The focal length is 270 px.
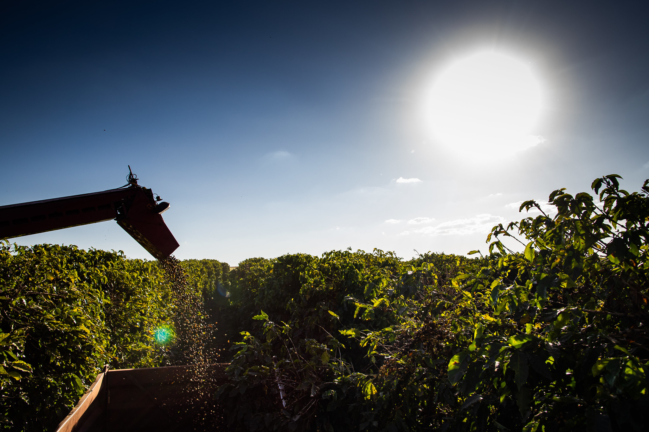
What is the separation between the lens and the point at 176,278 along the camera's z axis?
4.86m

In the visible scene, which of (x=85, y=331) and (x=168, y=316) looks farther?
(x=168, y=316)

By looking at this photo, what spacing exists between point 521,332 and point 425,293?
42.7 inches

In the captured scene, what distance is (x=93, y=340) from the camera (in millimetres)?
3096

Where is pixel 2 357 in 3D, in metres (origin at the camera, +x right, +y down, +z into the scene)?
(-2.81, 1.23, 2.40)

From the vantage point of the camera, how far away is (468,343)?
2.14 m

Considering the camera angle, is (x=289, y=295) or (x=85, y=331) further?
(x=289, y=295)

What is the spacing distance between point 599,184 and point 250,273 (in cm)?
1288

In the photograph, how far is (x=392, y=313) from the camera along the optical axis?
363 cm

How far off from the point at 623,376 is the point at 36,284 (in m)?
4.68

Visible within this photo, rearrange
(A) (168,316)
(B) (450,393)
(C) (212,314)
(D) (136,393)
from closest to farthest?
(B) (450,393) → (D) (136,393) → (A) (168,316) → (C) (212,314)

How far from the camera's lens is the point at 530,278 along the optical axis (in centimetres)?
226

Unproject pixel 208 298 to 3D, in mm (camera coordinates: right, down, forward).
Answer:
(-7454, 5294, 17594)

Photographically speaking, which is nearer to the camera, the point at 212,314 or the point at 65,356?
the point at 65,356

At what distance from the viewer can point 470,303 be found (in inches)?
86.5

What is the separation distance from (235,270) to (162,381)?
19.8 metres

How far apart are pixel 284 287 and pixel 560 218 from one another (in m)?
7.81

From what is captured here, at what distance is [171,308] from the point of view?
8.20 meters

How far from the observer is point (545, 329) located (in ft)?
5.55

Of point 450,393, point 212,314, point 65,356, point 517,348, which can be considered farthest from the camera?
point 212,314

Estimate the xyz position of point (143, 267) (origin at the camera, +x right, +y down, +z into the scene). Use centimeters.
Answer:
(-509, 145, 774)

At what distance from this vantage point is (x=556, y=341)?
59.7 inches

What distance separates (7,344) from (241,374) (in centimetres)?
282
